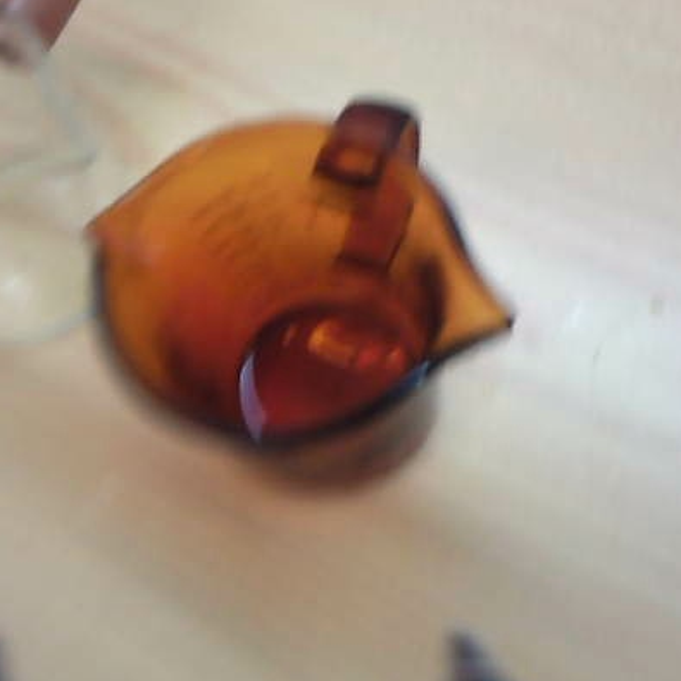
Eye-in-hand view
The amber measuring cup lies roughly 0.073 meters from the fingertips.
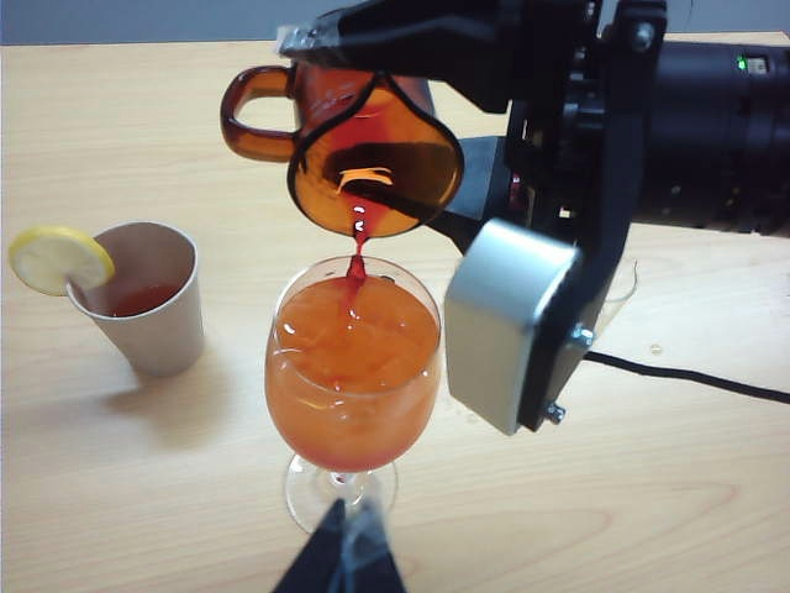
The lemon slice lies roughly 0.306 meters from the fingertips.
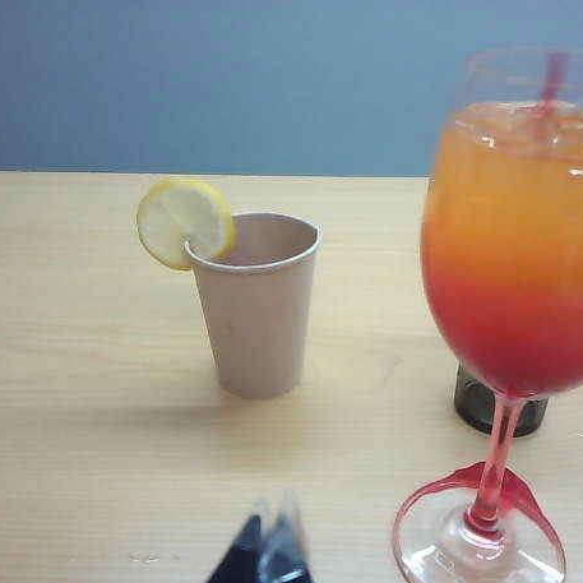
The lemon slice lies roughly 0.249 meters from the fingertips.
